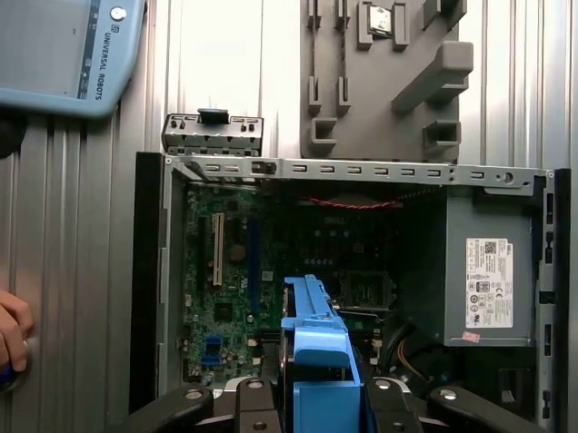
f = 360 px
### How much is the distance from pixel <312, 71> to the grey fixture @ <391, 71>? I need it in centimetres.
As the crow flies, pixel <312, 71> to the grey fixture @ <391, 71> is 10.3cm.

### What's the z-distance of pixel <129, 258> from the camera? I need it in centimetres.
Pixel <129, 258> appears at a camera distance of 44.7cm.

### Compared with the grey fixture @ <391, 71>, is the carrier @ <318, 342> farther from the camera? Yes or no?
No

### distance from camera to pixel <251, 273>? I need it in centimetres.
Judging by eye, pixel <251, 273> is 43.3cm from the camera.

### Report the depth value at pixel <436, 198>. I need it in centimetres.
The depth of pixel <436, 198> is 32.9cm.

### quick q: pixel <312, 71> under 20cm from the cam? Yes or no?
No

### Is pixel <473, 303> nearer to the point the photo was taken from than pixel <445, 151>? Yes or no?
Yes

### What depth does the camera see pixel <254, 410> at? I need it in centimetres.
From the lens, pixel <254, 410> is about 9.2cm away.

